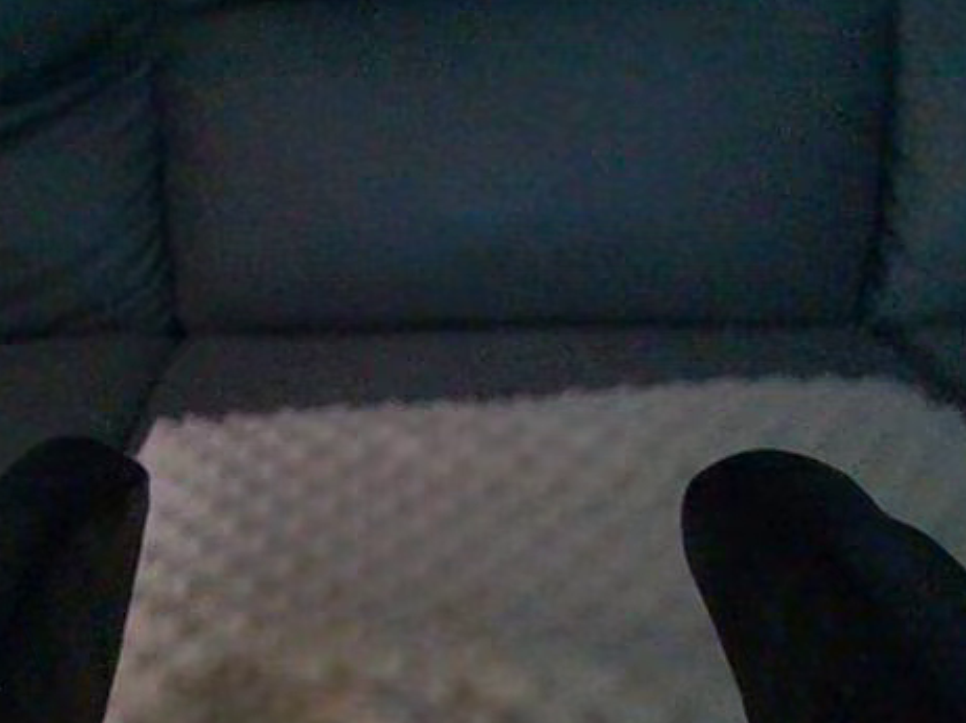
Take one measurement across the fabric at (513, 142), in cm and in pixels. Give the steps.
Actual size ≈ 50.4 cm
Edge pixels: (167, 148), (880, 136)
Size in pixels = √((880 - 167)² + (148 - 136)²) = 713 px
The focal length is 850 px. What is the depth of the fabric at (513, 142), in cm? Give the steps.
Distance = focal length × actual size / size in pixels = 850 × 50.4 / 713 = 60.1 cm
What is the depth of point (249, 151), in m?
0.62
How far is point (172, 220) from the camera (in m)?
0.64
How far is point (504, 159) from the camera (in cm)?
59.1
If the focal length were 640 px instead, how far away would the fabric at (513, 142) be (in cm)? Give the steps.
Distance = focal length × actual size / size in pixels = 640 × 50.4 / 713 = 45.2 cm
